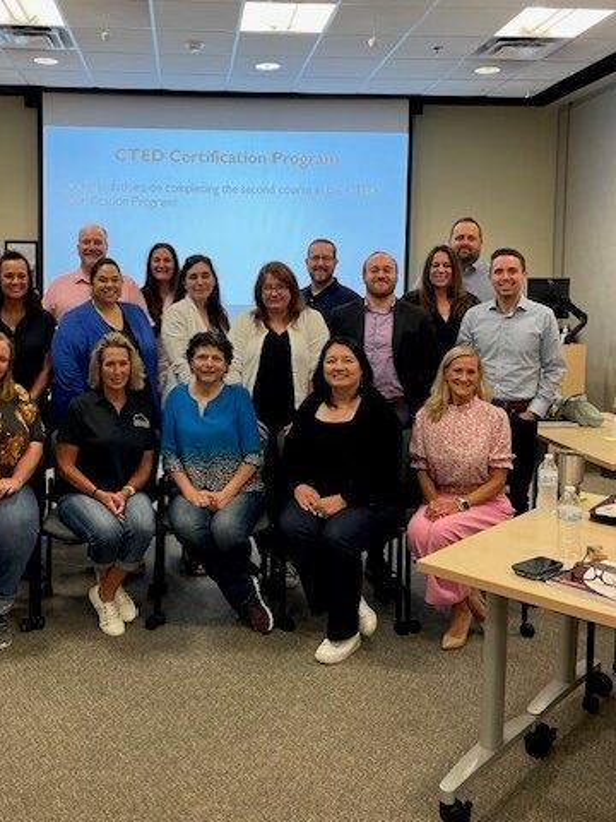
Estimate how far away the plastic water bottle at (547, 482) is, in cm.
258.2
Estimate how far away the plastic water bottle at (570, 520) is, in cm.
230.5
